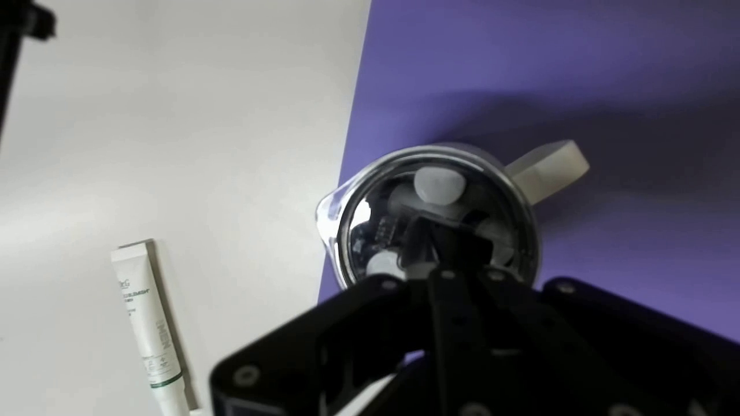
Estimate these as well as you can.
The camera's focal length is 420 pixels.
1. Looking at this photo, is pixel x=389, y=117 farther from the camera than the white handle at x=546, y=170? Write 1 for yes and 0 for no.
1
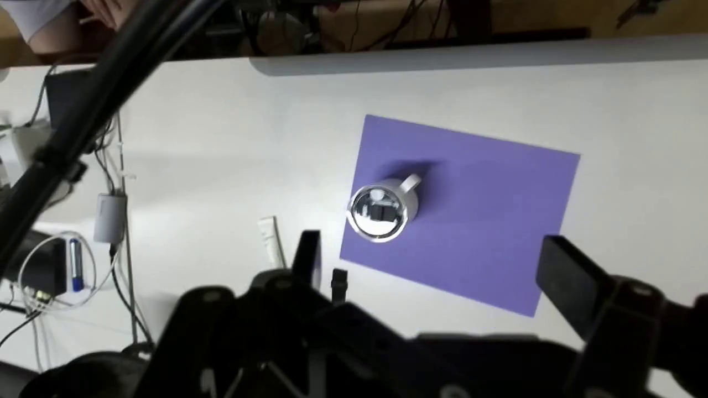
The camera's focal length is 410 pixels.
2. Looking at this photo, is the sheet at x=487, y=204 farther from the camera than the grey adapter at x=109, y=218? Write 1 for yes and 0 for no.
0
